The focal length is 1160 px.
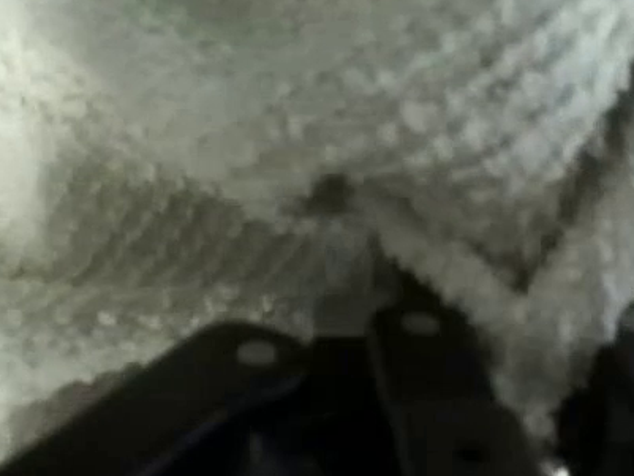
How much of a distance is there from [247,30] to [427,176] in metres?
0.029

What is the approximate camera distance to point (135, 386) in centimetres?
11.5

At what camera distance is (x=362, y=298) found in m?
0.143

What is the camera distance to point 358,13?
0.433ft

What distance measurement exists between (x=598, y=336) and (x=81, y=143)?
0.214 feet

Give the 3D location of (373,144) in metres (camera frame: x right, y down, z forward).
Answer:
(0.006, -0.011, 0.131)

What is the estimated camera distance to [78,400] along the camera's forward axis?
139 mm

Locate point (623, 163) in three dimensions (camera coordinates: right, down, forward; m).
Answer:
(0.035, -0.009, 0.135)

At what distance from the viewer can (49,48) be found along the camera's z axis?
0.143 metres

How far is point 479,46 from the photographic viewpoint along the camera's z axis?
0.127 meters

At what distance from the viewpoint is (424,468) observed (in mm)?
97

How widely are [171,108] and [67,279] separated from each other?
0.027 meters

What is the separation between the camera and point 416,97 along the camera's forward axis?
12.9cm

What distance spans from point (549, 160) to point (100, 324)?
5.7cm

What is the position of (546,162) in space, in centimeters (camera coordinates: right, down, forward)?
(2.6, -0.9, 13.3)

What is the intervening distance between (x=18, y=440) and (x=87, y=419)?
3.4cm

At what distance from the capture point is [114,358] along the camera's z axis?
139mm
